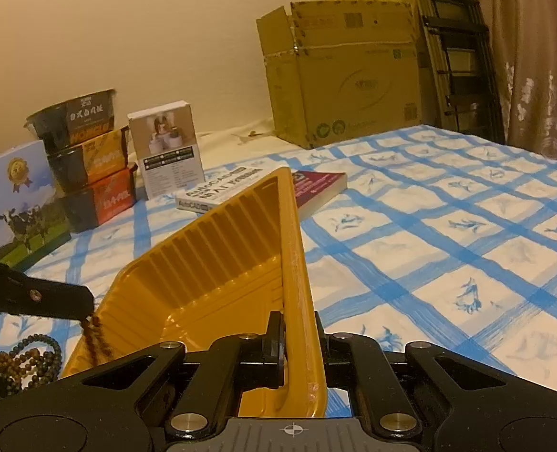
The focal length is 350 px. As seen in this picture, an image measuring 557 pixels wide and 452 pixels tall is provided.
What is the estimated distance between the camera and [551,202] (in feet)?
1.499

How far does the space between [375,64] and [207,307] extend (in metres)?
0.862

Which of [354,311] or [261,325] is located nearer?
[261,325]

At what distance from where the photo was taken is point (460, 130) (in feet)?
4.970

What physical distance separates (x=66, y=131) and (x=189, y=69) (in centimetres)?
77.0

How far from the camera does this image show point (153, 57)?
1155 millimetres

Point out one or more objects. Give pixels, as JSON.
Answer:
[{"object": "bracelet", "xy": [96, 336]}]

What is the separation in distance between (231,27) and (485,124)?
52.98 inches

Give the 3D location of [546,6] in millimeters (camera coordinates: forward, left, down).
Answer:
(1026, -1185, -1003)

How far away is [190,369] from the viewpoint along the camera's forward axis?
82 millimetres

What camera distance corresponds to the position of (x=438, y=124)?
1.454 metres

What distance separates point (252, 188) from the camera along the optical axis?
28.5cm

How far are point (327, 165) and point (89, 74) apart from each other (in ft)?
3.174

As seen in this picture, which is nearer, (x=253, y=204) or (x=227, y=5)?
(x=253, y=204)

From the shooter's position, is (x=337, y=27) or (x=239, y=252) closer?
(x=239, y=252)

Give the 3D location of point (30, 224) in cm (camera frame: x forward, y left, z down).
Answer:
(52.6, 44.3, -0.5)

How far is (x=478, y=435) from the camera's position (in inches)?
1.86

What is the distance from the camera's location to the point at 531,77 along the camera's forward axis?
1.277m
